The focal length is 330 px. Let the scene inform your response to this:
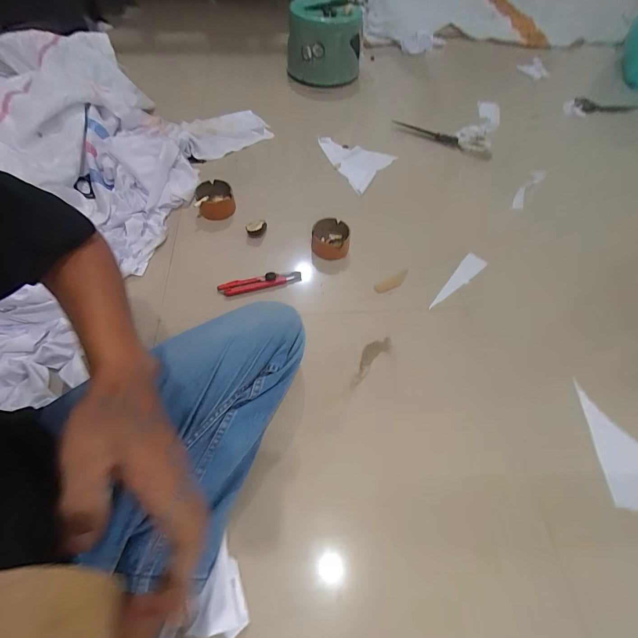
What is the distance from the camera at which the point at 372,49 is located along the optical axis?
1396 millimetres

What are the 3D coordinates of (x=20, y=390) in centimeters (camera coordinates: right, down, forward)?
(-48.5, 11.6, 54.2)

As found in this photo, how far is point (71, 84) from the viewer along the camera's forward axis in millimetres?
816

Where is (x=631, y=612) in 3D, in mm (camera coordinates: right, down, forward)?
(414, 389, 442)

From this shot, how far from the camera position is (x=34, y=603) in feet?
0.48

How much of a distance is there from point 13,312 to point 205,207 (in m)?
0.41

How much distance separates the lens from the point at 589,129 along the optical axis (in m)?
1.17

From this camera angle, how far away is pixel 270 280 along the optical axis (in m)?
0.68

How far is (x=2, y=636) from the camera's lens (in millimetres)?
136

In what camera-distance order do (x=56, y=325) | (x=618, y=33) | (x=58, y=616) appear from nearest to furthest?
(x=58, y=616)
(x=56, y=325)
(x=618, y=33)

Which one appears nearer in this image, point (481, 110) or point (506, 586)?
point (506, 586)

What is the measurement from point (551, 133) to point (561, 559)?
4.147 ft

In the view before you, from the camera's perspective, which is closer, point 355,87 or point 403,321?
point 403,321

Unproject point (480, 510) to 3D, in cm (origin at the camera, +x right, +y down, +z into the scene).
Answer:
(26.1, 30.9, 53.7)

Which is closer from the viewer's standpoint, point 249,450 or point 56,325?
point 249,450

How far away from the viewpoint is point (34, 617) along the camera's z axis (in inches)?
5.67

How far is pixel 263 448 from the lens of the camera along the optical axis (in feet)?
1.65

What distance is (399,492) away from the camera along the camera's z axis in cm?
53.8

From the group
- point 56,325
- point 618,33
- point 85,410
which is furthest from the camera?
point 618,33

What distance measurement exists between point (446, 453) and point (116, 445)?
518 millimetres

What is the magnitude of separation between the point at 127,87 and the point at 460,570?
1353mm

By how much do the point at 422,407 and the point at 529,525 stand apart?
23.1 centimetres

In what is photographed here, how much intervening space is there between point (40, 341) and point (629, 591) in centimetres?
97.7
